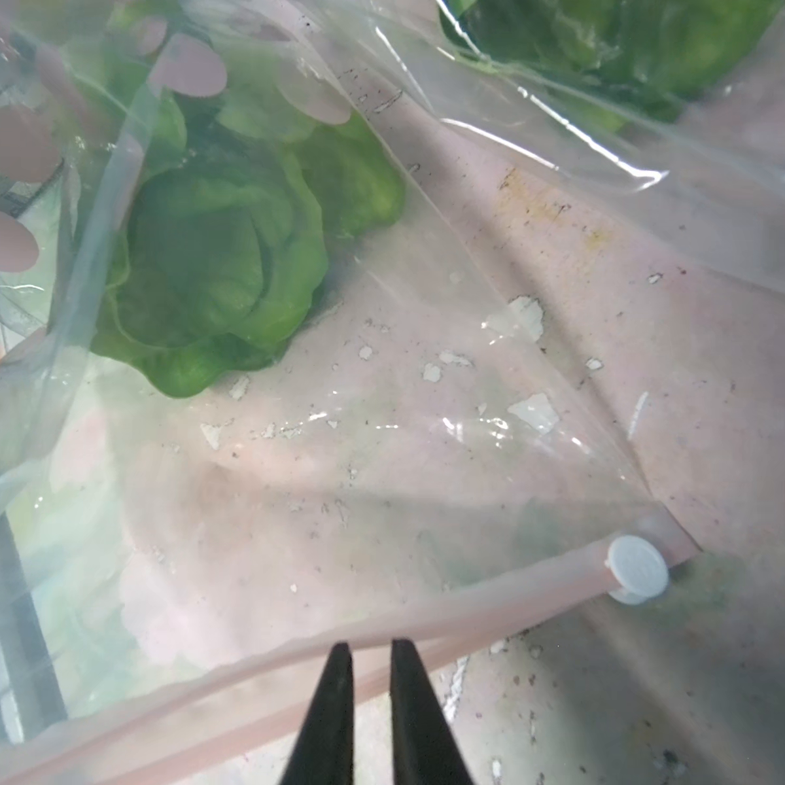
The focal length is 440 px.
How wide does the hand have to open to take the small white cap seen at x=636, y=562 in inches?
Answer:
About 0.6 inches
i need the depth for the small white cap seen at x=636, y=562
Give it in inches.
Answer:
About 4.9 inches
